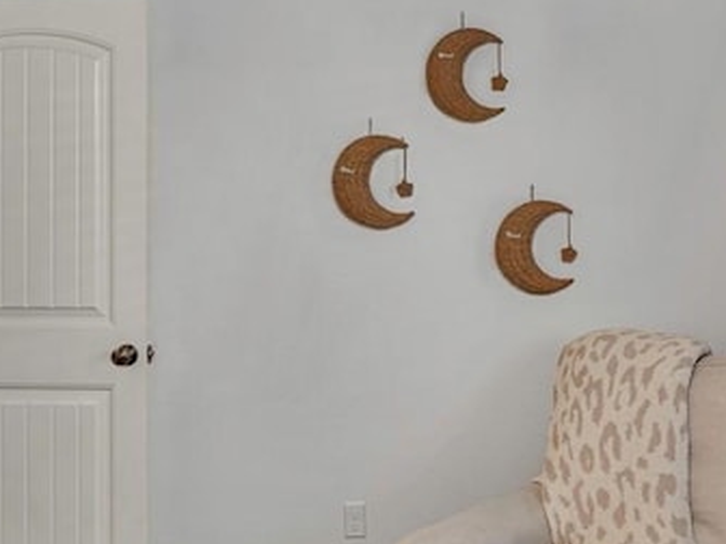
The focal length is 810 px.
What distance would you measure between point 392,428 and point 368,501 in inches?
9.9

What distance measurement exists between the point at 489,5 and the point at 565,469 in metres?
1.47

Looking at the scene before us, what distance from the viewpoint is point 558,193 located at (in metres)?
2.55

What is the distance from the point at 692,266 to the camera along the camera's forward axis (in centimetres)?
251

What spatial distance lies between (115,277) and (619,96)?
66.3 inches

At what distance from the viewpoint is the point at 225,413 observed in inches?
106

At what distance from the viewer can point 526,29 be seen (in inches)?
101

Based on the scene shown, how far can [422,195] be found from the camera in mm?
2602

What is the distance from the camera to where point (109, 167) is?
101 inches

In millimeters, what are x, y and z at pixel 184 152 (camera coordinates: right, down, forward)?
(-574, -392, 2685)

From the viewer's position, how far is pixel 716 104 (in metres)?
2.50

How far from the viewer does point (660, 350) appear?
200 cm

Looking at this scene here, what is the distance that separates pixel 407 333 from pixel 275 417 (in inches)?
20.1

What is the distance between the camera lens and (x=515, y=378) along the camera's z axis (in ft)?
8.49

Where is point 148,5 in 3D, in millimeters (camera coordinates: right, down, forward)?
(-656, -824, 2545)

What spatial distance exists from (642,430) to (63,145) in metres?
1.90

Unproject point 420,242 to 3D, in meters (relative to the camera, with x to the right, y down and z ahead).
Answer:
(0.19, -0.09, 2.61)

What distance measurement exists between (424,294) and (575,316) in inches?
19.4
